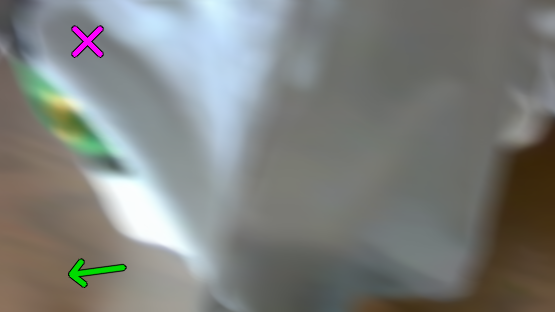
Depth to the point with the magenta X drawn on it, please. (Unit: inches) 7.0
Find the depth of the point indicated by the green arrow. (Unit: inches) 12.0
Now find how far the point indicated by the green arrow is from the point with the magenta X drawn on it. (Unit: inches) 7.7
